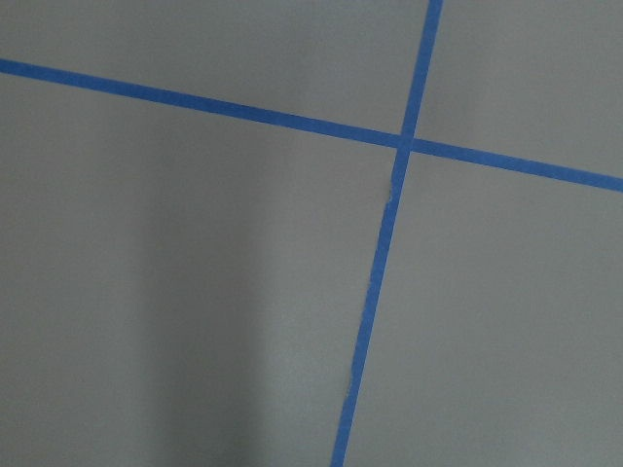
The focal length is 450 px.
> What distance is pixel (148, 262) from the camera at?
34.5 centimeters
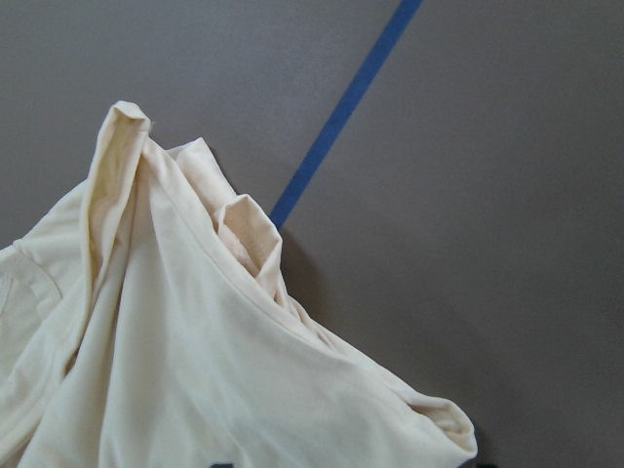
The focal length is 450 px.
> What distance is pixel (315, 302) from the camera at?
23.9 centimeters
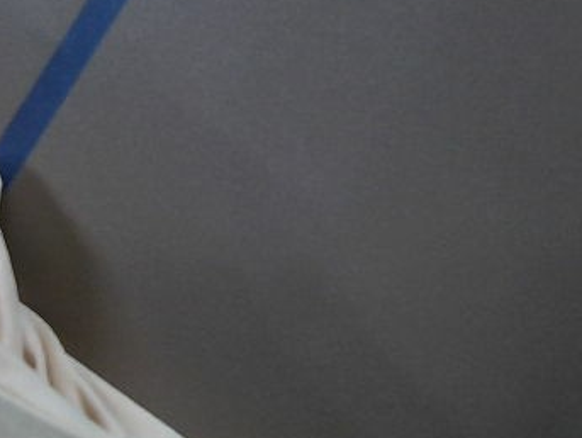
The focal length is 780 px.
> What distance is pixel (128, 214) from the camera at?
19.5 centimeters
